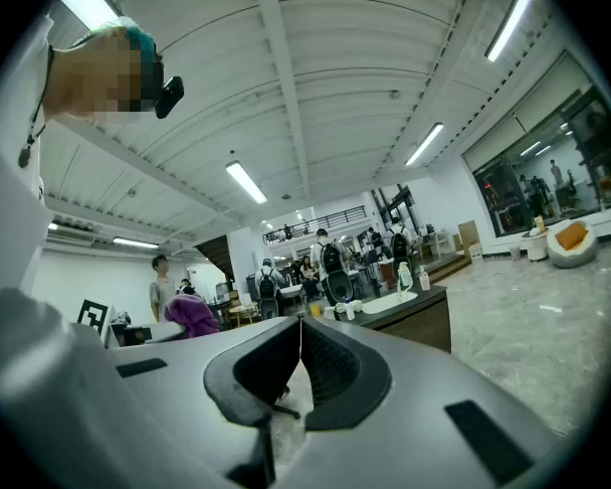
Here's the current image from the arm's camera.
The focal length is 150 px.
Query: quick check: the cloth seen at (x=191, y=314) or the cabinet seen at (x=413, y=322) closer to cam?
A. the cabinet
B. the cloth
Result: B.
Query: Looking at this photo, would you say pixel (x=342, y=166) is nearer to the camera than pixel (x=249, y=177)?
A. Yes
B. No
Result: B.
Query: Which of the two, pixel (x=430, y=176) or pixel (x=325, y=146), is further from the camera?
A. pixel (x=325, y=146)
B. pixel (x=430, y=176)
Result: B.
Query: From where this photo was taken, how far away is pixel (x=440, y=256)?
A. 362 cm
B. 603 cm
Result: A.
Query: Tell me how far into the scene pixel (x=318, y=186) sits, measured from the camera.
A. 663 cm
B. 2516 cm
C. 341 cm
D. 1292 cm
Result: C.
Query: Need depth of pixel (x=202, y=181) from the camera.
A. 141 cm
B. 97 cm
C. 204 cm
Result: C.
